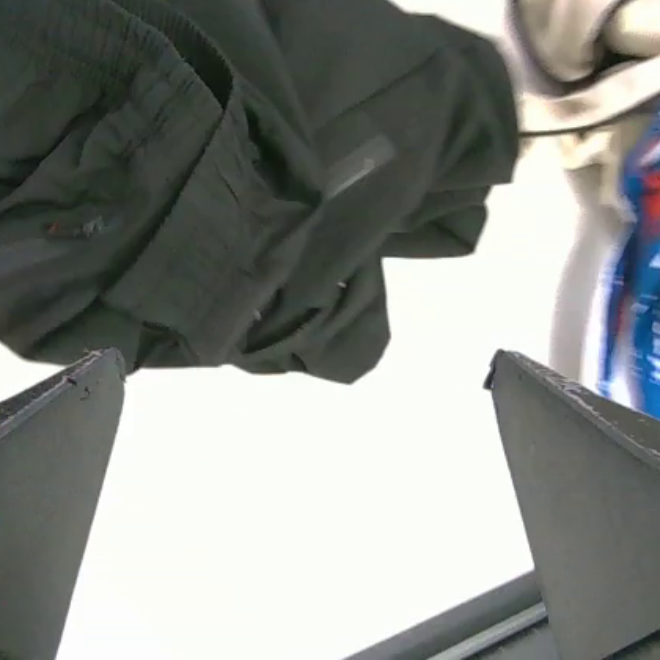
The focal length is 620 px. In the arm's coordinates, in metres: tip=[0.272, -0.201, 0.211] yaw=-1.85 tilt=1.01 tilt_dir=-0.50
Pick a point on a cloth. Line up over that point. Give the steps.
Cloth: pixel (201, 157)
Going straight down, the gripper lands at: (209, 356)
Error right in the image ~ -0.010 m
Error up in the image ~ 0.082 m
Image right, in the arm's axes = (cos(yaw), sin(yaw)) = (cos(-1.85), sin(-1.85)) = (-0.276, -0.961)
Image up, in the arm's axes = (-sin(yaw), cos(yaw)) = (0.961, -0.276)
Move = error right * image right + error up * image up = -0.010 * (-0.276, -0.961) + 0.082 * (0.961, -0.276) = (0.082, -0.013) m
Goal = tip + move = (0.272, -0.201) + (0.082, -0.013) = (0.354, -0.214) m
Length of the move = sqrt(0.082**2 + (-0.013)**2) = 0.083 m
Lined up before moving (within 0.02 m)? 0.083 >= 0.02, so no
